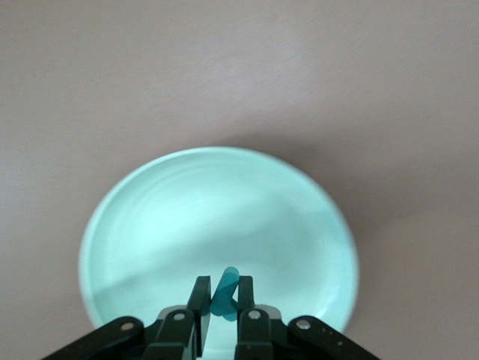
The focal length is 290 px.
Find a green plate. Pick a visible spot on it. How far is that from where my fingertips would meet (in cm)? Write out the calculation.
Where the fingertips would meet: at (223, 293), depth ≈ 16.4 cm
Green plate: at (203, 210), depth ≈ 21.2 cm
Forward = object depth - fingertip depth = 21.2 - 16.4 = 4.8 cm
Right of the fingertips ≈ -1.7 cm
Down from the fingertips ≈ -4.3 cm
Total distance = √(forward² + right² + down²) = √(4.8² + (-1.7)² + (-4.3)²) = 6.7 cm
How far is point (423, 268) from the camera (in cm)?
22.8
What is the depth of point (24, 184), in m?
0.218
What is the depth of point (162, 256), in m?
0.220
